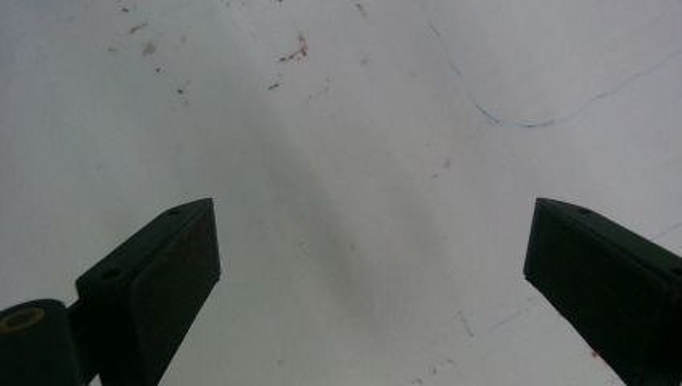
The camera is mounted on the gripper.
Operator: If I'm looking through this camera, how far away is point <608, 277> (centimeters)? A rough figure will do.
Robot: About 7 cm.
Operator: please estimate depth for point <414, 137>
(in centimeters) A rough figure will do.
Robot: About 16 cm.
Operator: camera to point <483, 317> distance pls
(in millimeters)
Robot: About 163 mm.
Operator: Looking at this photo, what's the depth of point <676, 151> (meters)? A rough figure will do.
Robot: About 0.16 m.
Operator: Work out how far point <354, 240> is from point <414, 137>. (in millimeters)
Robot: About 54 mm.
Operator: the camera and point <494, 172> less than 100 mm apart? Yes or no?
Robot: No.
